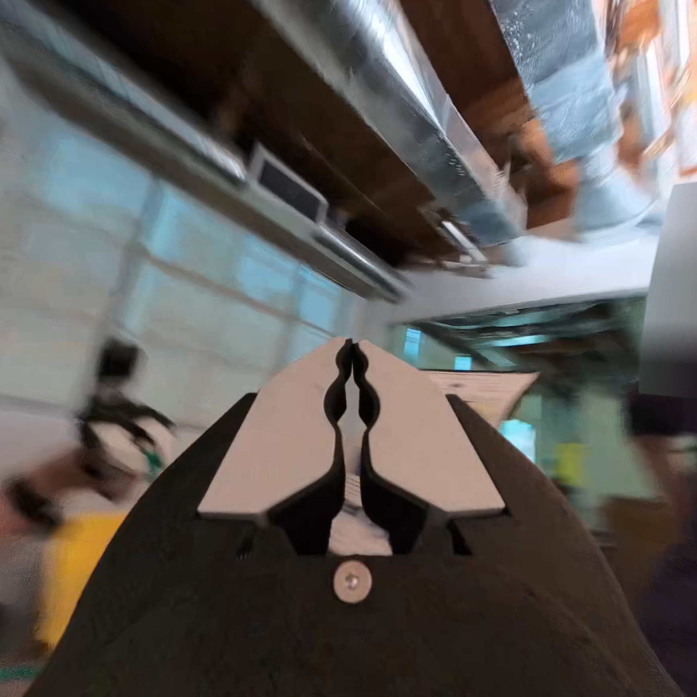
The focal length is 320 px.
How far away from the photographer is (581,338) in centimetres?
466.5

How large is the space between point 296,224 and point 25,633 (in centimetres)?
284.1

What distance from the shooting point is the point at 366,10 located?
142.1cm

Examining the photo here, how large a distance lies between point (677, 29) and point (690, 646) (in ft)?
7.579

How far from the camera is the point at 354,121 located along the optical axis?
2.696 m

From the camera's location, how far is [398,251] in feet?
13.932

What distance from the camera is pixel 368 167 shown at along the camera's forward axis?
3113 mm

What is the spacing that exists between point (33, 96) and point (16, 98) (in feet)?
0.351

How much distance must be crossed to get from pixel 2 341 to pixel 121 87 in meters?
1.834

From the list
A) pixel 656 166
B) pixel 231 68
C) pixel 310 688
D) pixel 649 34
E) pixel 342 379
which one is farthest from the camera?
pixel 231 68

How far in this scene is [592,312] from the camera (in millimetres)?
3789

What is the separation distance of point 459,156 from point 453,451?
232.5 centimetres

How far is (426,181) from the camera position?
7.193 ft

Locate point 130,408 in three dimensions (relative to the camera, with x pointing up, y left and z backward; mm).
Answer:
(-79, 279, -421)

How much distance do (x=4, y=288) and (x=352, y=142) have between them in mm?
2842

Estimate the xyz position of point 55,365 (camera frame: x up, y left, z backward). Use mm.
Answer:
(-132, 2133, -2416)

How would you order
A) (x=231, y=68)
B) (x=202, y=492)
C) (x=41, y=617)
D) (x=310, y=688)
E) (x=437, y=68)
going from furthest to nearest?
(x=231, y=68), (x=437, y=68), (x=41, y=617), (x=202, y=492), (x=310, y=688)

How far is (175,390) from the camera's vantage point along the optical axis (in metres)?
2.915

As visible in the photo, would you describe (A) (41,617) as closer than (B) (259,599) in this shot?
No

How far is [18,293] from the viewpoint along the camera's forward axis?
2324 millimetres

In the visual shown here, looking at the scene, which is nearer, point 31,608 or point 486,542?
point 486,542

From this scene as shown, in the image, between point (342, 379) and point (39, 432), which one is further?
point (39, 432)

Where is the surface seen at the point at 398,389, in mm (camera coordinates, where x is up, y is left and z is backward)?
(-13, -16, -97)
